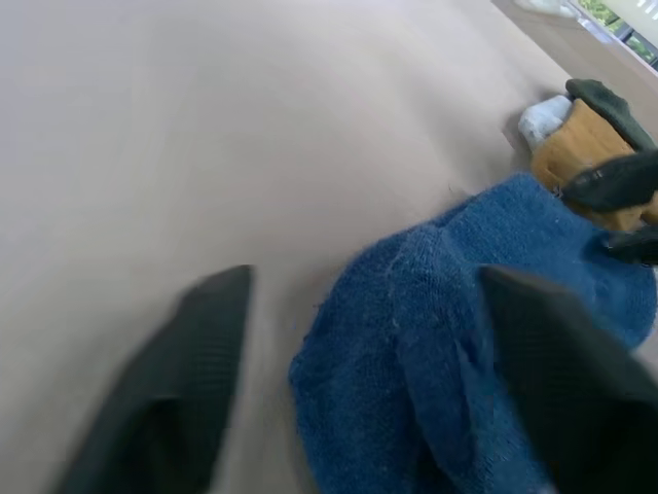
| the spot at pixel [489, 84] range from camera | 30.0 centimetres. |
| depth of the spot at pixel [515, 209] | 16.9 centimetres. |
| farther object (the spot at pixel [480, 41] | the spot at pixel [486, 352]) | The spot at pixel [480, 41]. |
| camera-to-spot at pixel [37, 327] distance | 9.5 centimetres. |
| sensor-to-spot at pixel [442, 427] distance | 8.9 centimetres. |
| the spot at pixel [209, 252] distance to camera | 12.3 centimetres. |
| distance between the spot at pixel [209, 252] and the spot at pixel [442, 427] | 8.0 centimetres. |
